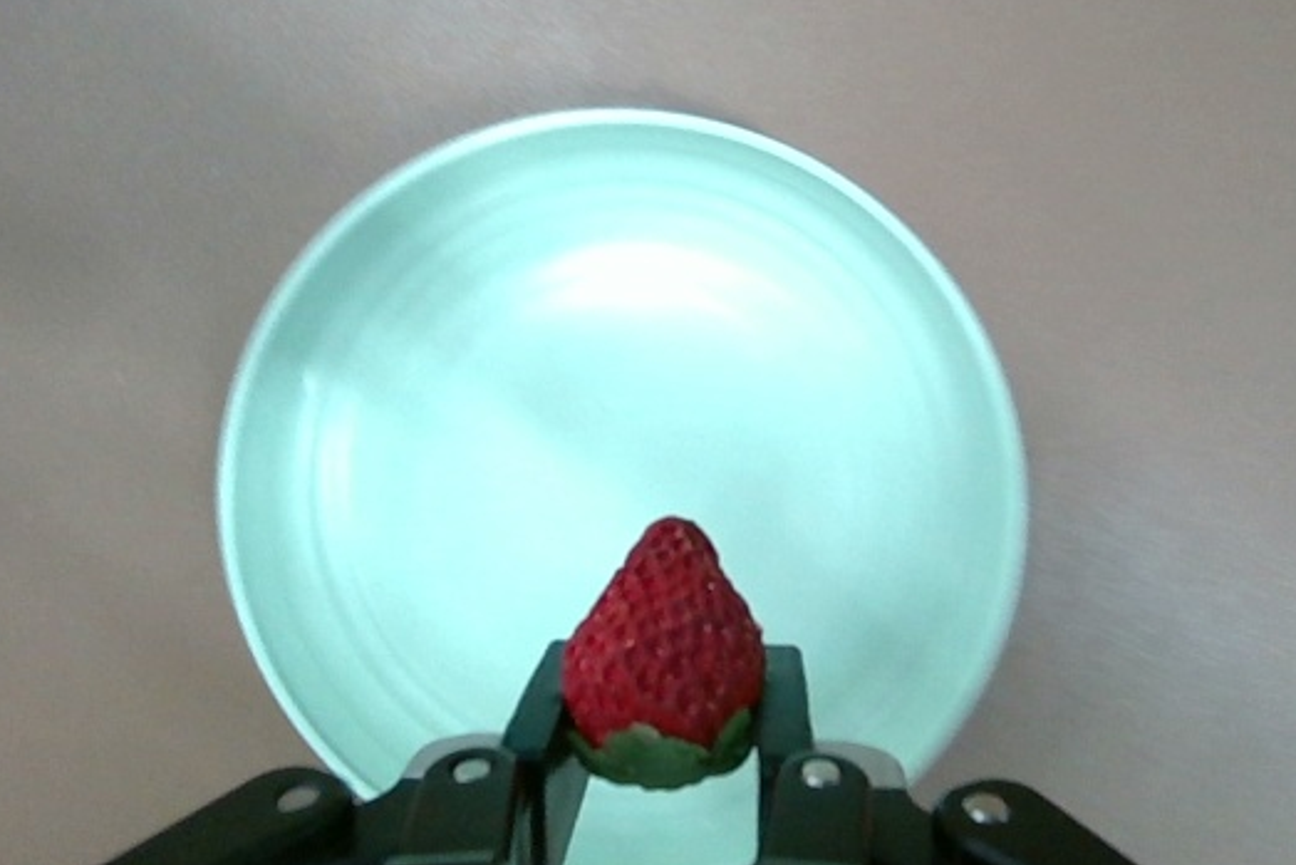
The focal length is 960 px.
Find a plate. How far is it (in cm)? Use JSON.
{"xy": [588, 325], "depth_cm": 25.3}
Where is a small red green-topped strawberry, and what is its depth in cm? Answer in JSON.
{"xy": [665, 660], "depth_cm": 13.1}
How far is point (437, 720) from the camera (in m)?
0.261
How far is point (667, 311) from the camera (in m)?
0.252
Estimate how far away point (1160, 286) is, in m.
0.259
